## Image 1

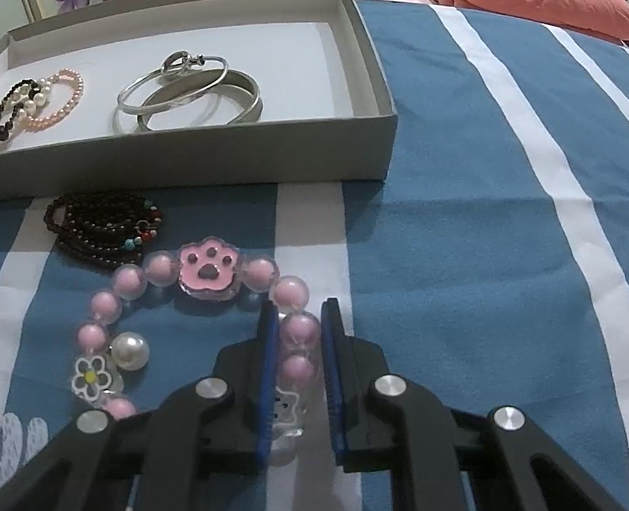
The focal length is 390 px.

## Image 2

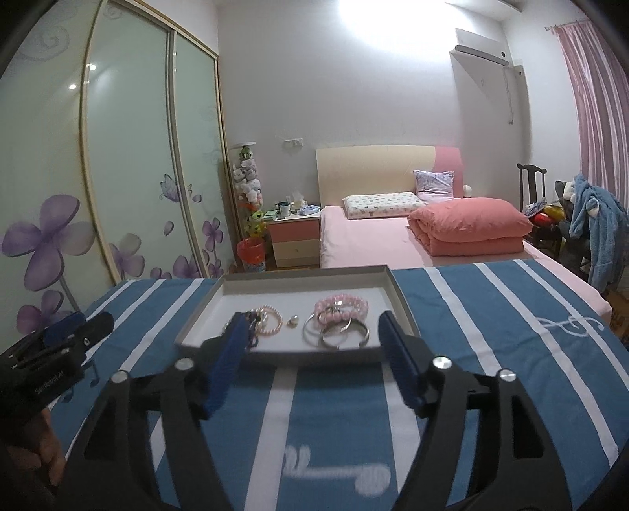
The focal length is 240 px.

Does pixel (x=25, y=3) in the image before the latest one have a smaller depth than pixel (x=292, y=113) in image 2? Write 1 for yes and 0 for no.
1
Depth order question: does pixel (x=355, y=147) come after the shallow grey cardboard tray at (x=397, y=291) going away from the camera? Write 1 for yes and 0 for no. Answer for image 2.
1
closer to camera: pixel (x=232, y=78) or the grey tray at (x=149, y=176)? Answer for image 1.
The grey tray at (x=149, y=176)
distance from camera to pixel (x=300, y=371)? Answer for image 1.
11.6cm
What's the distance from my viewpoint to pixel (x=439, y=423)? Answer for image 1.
6.7cm
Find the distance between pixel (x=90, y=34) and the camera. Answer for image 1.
25.8cm
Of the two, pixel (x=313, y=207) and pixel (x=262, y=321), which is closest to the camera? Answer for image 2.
Pixel (x=262, y=321)
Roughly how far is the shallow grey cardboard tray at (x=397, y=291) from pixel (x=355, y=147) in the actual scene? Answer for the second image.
199.8cm
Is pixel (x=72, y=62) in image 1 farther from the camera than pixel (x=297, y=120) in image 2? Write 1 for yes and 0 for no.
0
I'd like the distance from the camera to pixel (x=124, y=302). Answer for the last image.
45.2cm
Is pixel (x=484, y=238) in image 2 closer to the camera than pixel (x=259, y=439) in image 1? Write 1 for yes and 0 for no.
0
